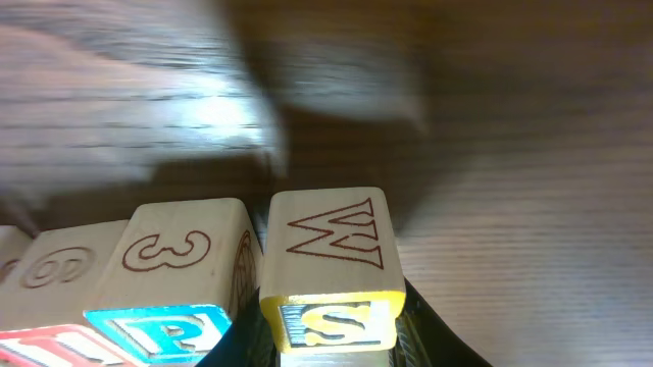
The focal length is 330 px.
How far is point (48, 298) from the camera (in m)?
0.078
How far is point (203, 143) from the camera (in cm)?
7.7
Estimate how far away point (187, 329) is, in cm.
7.4
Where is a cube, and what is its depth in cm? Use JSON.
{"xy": [332, 299], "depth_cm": 6.6}
